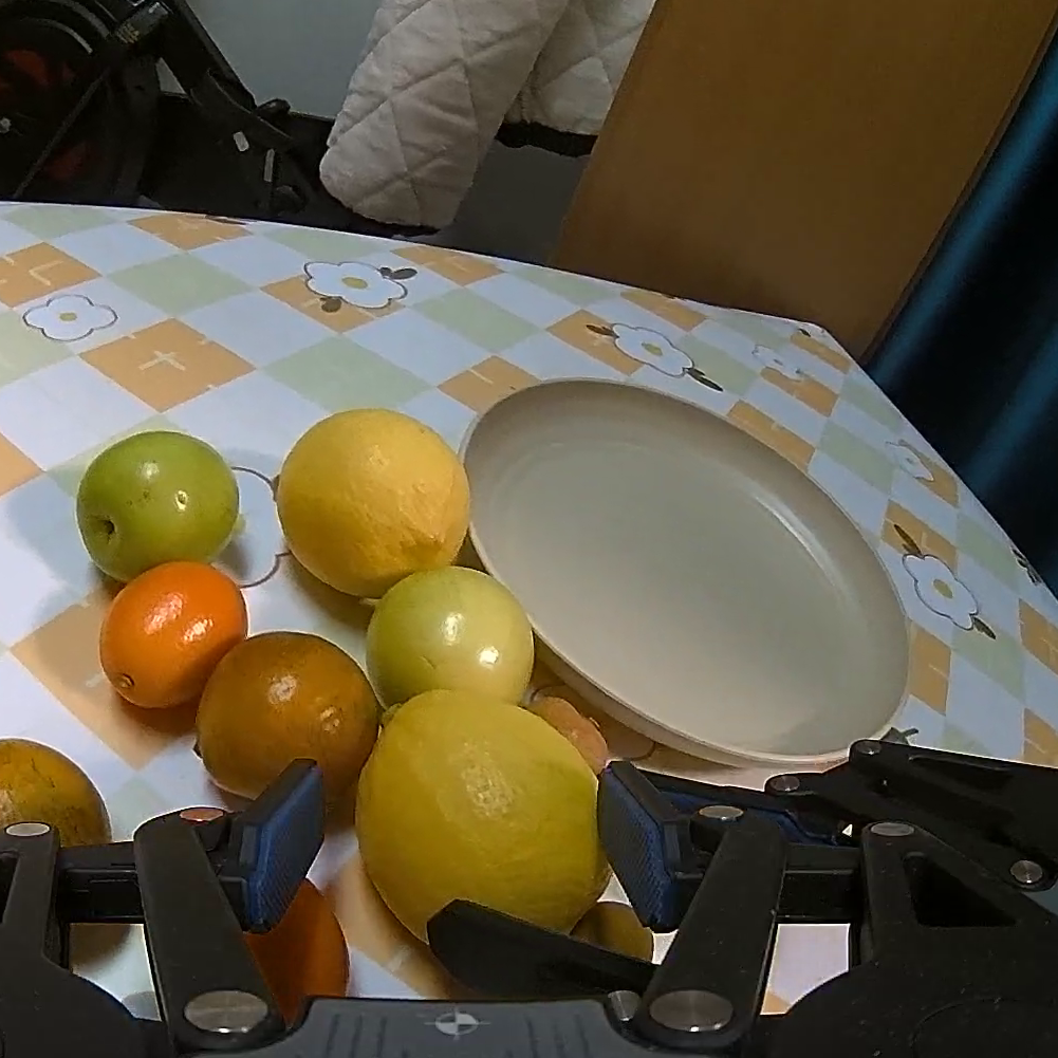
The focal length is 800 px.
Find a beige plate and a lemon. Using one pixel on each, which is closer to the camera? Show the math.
Beige plate: at (690, 580), depth ≈ 30.0 cm
Lemon: at (373, 495), depth ≈ 21.5 cm
Compare the depths: 21.5 < 30.0
Closer to the camera: lemon
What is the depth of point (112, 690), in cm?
20.1
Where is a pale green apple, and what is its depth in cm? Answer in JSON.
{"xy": [156, 495], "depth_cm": 20.2}
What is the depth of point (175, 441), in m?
0.213
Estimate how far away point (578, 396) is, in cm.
33.3
